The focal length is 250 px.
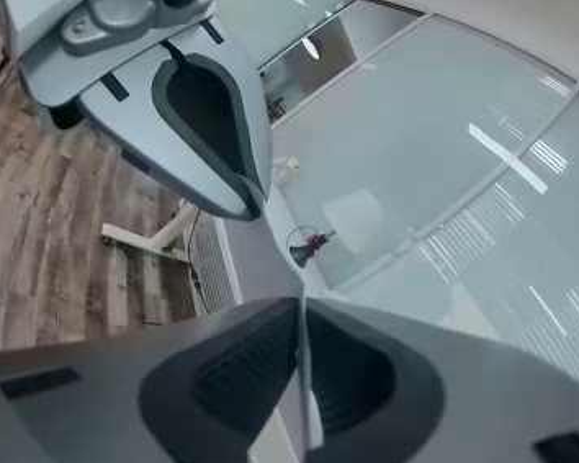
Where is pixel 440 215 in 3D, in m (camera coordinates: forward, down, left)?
(0.788, -0.042, -0.530)

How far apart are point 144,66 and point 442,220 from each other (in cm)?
91.5

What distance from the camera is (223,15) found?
1.263 m

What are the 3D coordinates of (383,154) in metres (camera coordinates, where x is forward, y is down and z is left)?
(0.957, -0.313, -0.396)

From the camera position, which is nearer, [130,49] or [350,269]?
[130,49]

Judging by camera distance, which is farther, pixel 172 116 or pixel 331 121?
pixel 331 121

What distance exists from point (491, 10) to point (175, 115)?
1.663 metres

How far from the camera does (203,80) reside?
4.33 inches

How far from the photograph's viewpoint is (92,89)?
0.072 metres

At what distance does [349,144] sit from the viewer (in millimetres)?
1054

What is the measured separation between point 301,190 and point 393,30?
1.270 m

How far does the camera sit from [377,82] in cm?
104.5

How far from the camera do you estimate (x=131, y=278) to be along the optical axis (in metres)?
0.951

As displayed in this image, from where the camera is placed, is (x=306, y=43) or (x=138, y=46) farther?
(x=306, y=43)

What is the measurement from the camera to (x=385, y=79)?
3.360ft

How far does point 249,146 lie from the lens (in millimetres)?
123

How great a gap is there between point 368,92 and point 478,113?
52.8 centimetres
